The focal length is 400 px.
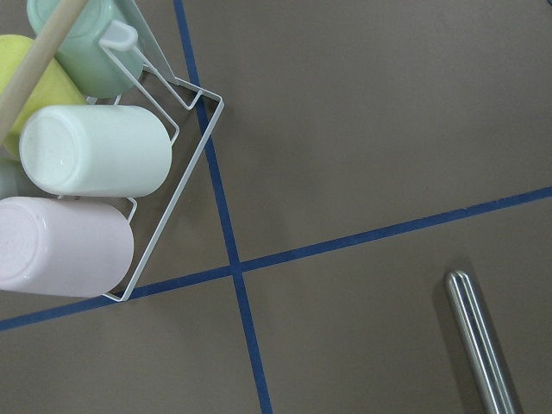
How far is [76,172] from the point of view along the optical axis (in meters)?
0.254

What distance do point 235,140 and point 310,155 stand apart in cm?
7.9

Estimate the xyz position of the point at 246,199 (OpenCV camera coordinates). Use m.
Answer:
(-0.030, -0.010, 0.404)

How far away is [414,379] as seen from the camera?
369 millimetres

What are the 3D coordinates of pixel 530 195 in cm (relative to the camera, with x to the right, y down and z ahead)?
(25.1, -1.4, 39.6)

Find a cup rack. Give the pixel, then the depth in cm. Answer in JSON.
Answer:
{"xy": [174, 200], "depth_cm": 40.4}

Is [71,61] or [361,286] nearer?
[71,61]

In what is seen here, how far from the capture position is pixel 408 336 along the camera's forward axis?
1.232 ft

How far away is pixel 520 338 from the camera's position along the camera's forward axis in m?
0.372

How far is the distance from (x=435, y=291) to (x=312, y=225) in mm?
133

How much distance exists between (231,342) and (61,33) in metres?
0.286

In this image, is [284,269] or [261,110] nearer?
[284,269]

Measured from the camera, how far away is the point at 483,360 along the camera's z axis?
35.4 centimetres

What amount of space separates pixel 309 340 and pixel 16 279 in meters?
0.246

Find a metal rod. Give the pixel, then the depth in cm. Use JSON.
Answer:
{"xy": [483, 345], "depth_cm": 35.6}

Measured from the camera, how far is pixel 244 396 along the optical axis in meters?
0.370

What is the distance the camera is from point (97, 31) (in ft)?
0.892

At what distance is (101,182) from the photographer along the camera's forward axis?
0.887 feet

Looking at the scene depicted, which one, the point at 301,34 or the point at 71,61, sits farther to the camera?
the point at 301,34
